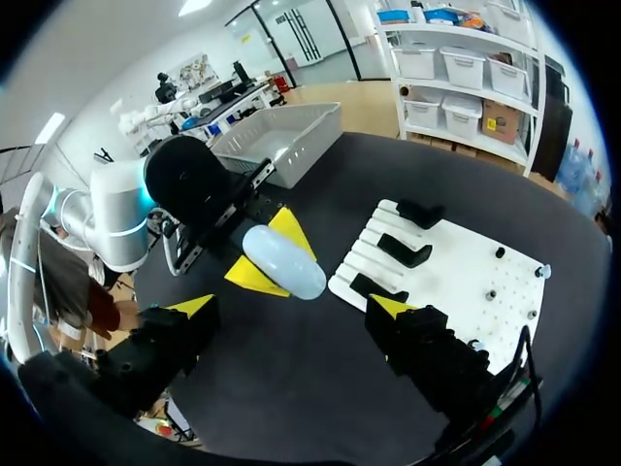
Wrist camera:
the surface at column 386, row 112 depth from viewpoint:
186.7 centimetres
the surface at column 281, row 226-to-surface at column 440, row 245 depth gap:
7.3 centimetres
front-most of the surface at column 272, row 367, the surface at column 396, row 63:
the surface at column 272, row 367
lens-to-surface at column 360, row 149 distance:
40.3 centimetres
the surface at column 240, row 313 z-depth:
28.2 centimetres
